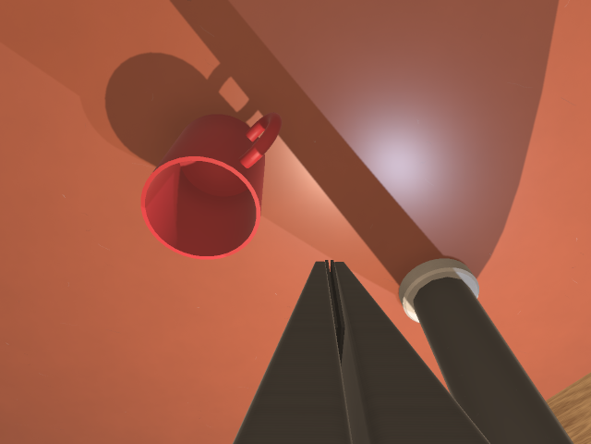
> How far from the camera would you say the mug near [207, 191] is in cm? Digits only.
36.5
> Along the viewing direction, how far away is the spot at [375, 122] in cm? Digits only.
34.0
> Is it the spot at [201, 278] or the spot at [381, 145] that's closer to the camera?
spot at [381, 145]
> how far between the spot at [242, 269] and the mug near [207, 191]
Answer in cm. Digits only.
10.5
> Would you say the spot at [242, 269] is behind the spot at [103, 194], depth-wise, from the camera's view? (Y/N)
Y.
